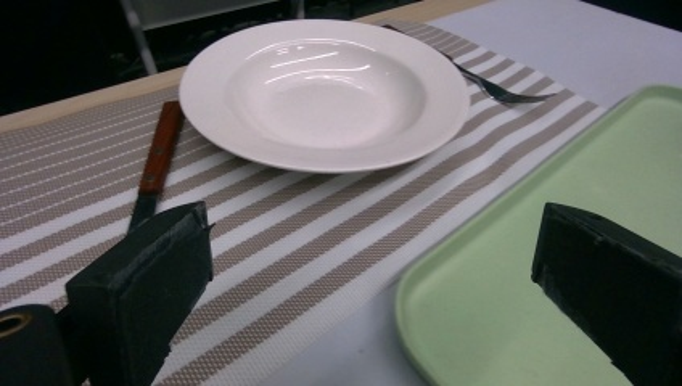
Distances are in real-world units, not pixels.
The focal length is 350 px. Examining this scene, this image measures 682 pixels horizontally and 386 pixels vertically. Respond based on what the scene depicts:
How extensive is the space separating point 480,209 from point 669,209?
13.2cm

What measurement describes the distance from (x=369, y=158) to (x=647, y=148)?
0.785 ft

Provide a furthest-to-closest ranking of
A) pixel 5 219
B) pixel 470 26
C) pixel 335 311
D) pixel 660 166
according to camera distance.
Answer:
1. pixel 470 26
2. pixel 660 166
3. pixel 5 219
4. pixel 335 311

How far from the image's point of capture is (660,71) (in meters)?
0.37

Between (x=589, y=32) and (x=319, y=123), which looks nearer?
(x=319, y=123)

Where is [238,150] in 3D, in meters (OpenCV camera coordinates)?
(-0.060, -0.025, 0.203)

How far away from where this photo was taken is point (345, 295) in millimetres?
185

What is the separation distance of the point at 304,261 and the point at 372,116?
140 millimetres

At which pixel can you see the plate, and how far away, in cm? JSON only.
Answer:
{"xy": [322, 90], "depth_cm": 30.6}

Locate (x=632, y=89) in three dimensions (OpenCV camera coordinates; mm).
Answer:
(290, -104, 345)

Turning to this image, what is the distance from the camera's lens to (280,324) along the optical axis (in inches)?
6.84

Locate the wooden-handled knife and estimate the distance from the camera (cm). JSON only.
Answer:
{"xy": [155, 156], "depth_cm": 23.6}

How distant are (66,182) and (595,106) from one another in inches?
17.01

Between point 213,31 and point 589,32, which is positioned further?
point 213,31

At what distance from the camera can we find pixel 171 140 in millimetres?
251

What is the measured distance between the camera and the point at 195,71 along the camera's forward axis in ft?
0.86

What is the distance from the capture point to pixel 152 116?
277 mm

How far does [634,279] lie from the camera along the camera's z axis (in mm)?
65

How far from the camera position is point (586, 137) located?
0.27m
